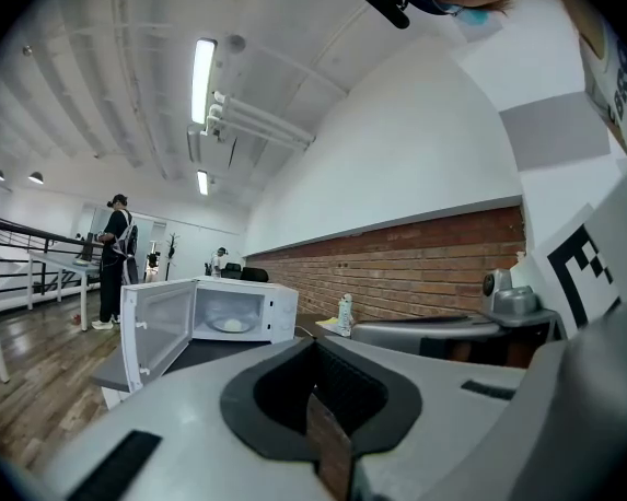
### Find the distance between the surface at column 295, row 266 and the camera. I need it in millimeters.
Around 1993 millimeters

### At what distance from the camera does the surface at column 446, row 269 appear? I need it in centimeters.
Around 67.3 centimeters

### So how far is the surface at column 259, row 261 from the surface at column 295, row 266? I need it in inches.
Around 69.5 inches

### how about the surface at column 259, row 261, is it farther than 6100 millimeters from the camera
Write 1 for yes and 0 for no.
0

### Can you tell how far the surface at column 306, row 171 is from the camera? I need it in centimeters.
Around 193.5 centimeters

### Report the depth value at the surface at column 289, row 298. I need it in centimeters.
Around 69.8 centimeters

